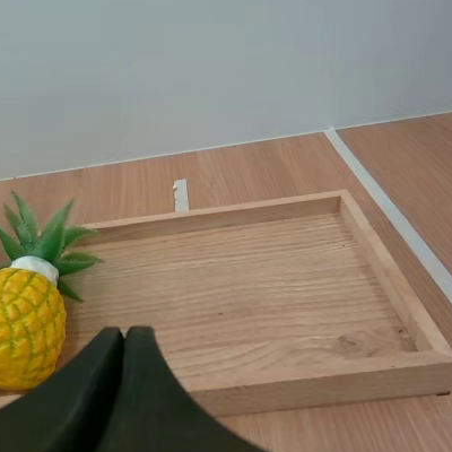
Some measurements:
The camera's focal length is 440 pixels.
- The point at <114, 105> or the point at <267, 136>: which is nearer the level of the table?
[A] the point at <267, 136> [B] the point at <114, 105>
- [A]
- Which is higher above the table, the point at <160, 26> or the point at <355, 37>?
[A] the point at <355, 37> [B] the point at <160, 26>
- [B]
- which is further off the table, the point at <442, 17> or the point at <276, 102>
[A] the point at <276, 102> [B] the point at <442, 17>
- [B]
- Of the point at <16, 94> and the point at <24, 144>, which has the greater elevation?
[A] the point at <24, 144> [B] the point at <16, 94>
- [B]
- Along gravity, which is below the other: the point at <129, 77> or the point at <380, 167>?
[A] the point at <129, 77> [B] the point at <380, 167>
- [B]
